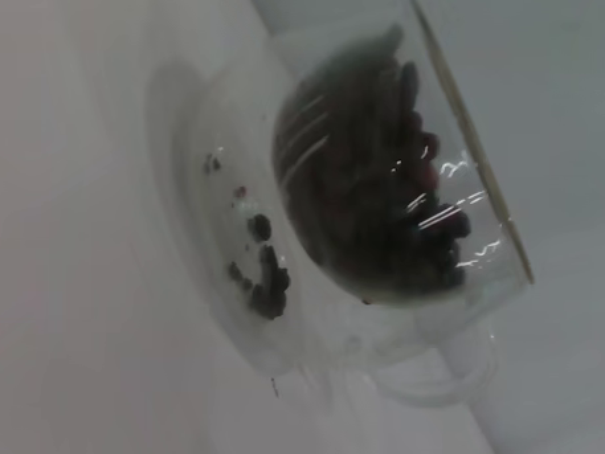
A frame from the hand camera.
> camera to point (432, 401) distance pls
About 50.1 cm from the camera.
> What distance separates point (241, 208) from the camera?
I'd say 24.5 cm.
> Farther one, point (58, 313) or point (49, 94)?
point (49, 94)
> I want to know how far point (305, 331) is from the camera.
Point (305, 331) sits about 26.4 cm away.
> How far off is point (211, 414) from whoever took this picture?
It's 18.8 cm away.
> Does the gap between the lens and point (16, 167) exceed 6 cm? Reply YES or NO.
YES
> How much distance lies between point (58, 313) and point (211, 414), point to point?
~5.7 cm
